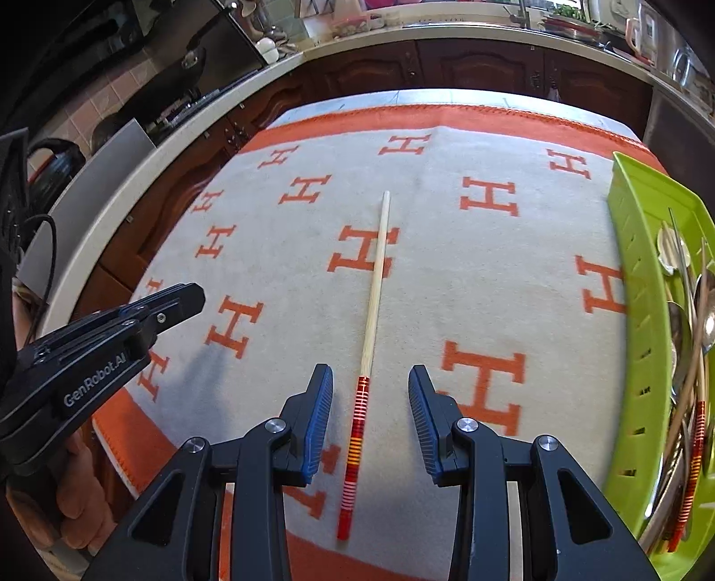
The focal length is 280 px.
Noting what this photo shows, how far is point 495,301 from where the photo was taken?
14.8 centimetres

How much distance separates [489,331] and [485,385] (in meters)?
0.03

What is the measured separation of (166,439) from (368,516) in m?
0.17

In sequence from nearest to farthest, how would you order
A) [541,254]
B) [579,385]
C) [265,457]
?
[265,457], [579,385], [541,254]

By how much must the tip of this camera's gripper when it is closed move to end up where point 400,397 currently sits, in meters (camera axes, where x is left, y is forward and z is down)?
(-0.015, 0.007, 0.010)

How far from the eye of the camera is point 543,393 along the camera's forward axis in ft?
0.38

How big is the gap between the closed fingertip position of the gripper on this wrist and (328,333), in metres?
0.05

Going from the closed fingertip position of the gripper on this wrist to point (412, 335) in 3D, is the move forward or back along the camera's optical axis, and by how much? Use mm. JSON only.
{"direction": "forward", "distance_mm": 22}

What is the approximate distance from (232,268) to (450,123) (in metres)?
0.29

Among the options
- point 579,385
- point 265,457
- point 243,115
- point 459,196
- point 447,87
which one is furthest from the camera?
point 447,87

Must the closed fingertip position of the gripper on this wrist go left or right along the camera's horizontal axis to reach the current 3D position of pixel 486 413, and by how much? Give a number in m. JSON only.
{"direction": "right", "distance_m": 0.057}

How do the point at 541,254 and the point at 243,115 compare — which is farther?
the point at 243,115

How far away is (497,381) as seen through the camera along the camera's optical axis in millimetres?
127

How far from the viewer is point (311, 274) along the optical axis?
0.19 m

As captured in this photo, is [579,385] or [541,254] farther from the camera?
[541,254]

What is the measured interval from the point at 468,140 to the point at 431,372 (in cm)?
24.3

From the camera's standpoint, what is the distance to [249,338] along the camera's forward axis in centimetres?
17.9

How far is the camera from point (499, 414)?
0.12 meters

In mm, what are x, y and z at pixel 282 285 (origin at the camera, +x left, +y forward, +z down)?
(64, 195, -16)

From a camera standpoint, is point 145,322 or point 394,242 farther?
point 394,242

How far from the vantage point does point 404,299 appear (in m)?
0.16

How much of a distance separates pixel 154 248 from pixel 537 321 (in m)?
0.56

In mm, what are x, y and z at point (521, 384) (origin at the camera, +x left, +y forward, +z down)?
(-79, 123, 40)

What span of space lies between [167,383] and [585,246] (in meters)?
0.34

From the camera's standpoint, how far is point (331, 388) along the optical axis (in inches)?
4.78

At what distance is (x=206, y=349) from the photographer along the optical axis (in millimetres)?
184

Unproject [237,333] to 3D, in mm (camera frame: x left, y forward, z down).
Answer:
(97, 183, 20)
